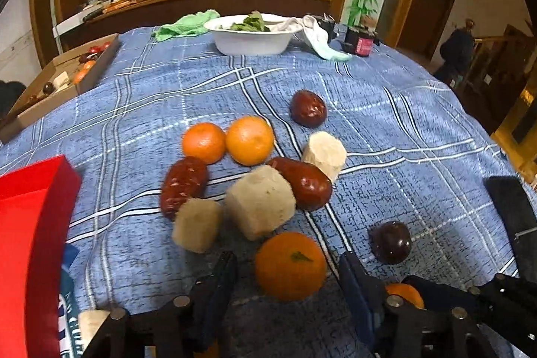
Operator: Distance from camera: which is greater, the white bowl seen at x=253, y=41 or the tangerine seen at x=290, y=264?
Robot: The farther one is the white bowl.
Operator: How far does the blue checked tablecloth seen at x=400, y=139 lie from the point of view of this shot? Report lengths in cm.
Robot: Approximately 22.4 centimetres.
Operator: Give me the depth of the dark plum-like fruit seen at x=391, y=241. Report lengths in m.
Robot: That's 0.128 metres.
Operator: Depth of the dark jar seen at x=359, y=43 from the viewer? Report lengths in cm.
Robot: About 35.6 centimetres from the camera.
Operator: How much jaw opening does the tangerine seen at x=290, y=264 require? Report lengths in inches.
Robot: About 1.4 inches across.
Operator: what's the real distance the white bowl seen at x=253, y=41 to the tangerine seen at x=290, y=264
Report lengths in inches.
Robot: My estimate is 11.4 inches.
